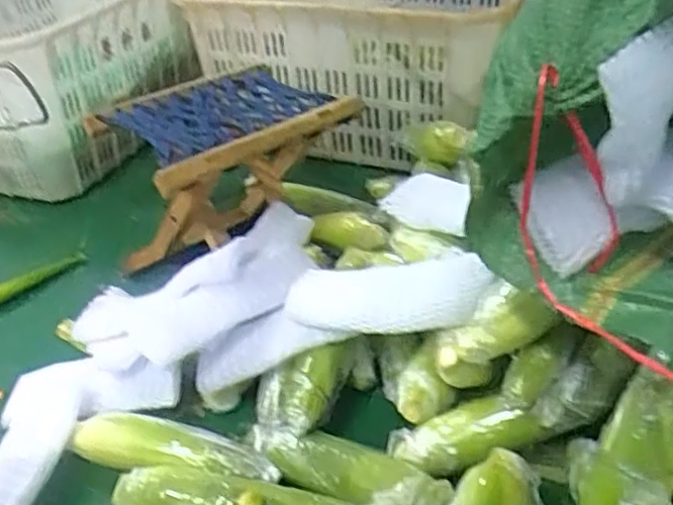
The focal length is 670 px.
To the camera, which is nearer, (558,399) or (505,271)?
(505,271)

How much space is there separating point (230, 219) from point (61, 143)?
0.28m

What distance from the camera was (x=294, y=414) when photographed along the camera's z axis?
0.65m

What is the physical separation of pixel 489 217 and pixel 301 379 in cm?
28.2

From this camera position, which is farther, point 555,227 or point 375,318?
point 375,318

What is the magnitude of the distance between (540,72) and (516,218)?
10.6 centimetres

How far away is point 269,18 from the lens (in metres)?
1.02

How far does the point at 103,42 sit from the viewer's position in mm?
1075

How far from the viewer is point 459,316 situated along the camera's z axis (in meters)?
0.59

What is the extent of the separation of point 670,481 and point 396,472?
0.22 meters

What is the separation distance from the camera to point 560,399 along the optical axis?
1.851ft

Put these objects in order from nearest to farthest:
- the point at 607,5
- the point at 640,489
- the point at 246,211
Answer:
the point at 607,5, the point at 640,489, the point at 246,211

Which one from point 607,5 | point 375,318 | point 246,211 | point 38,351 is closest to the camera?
point 607,5

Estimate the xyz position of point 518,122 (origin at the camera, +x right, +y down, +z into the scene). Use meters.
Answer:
(0.104, -0.074, 0.386)

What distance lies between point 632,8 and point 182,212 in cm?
58.0

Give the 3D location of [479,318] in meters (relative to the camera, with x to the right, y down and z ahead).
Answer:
(0.118, 0.055, 0.556)

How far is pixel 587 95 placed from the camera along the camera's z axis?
0.38 m

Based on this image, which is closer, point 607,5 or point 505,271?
point 607,5

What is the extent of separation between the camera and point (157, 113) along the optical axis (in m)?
0.82

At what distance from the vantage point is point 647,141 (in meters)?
0.37

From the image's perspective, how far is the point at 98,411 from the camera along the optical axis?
70.0 centimetres

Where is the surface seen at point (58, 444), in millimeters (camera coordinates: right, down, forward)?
(-280, 194, 678)

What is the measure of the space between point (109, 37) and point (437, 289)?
74.2cm
